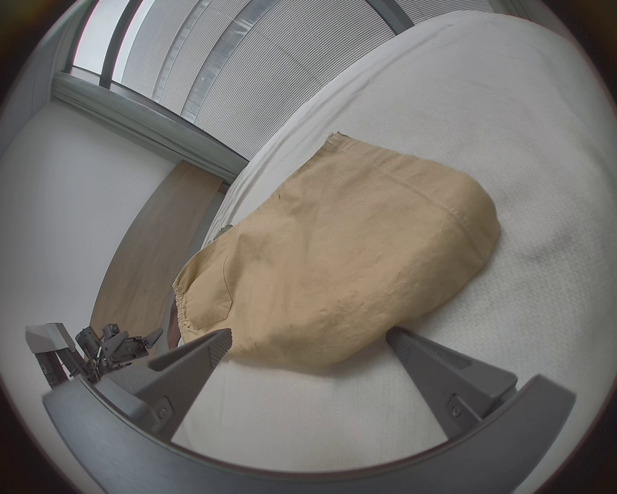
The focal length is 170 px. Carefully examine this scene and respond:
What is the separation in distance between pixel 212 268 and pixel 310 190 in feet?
0.70

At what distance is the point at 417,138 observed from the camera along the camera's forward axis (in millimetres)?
115

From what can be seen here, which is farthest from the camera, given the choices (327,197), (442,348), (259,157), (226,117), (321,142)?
(226,117)

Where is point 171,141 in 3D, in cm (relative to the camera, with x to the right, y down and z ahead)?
(-96.8, -75.3, 85.3)

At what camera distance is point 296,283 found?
119 millimetres

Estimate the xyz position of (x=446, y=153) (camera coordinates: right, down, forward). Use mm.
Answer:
(102, -69, 89)

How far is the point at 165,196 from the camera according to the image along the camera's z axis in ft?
2.88

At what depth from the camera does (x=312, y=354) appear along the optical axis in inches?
3.56

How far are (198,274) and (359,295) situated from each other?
1.190ft

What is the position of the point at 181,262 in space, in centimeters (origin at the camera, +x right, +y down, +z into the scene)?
(-74.3, 8.8, 83.7)

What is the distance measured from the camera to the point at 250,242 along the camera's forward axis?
0.774 ft

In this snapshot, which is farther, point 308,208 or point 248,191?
point 248,191

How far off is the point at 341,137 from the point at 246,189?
418 millimetres

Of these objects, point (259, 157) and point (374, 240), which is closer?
point (374, 240)

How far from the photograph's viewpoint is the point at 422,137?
0.364 feet

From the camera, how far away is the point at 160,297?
2.279 ft

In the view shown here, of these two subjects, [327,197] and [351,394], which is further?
[327,197]

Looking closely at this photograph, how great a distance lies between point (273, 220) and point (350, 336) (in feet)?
0.64

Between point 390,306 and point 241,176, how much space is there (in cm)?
112.0

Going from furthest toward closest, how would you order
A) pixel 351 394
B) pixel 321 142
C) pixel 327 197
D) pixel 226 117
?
pixel 226 117 → pixel 321 142 → pixel 327 197 → pixel 351 394

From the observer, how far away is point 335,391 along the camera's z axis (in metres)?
0.09

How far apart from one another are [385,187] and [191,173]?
1436 millimetres

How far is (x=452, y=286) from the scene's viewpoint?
63mm
